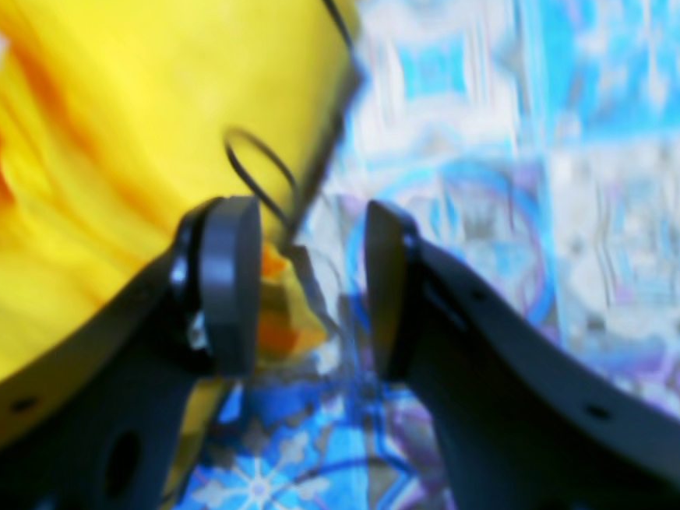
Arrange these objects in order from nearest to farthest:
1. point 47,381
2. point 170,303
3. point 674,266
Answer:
point 47,381 < point 170,303 < point 674,266

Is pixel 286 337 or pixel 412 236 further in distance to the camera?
pixel 286 337

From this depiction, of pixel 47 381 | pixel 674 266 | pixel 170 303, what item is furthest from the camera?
pixel 674 266

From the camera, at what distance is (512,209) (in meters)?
0.188

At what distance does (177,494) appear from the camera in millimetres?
186

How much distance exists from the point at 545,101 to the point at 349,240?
0.102 m

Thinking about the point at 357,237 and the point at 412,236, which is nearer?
the point at 412,236

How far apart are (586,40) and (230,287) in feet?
0.627

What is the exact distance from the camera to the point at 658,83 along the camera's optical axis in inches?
7.42

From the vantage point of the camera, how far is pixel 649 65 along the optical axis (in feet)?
0.619

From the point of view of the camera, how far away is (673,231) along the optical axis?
0.187 m

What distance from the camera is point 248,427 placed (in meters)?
0.189

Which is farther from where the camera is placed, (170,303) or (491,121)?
(491,121)

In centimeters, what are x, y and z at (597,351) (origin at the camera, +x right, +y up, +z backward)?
(10.6, -4.0, -18.6)

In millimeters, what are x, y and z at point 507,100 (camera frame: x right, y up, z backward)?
(71, 67, -189)

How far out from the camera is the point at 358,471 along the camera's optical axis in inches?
7.41

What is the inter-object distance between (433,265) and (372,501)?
5.64 inches

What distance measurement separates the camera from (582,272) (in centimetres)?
18.7

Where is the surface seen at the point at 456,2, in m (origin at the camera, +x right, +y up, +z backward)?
(0.051, 0.111, -0.191)

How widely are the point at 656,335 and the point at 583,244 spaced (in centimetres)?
4.7

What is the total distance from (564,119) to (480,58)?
44mm

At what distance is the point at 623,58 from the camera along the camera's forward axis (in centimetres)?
18.9

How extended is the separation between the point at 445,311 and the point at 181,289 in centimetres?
5.2
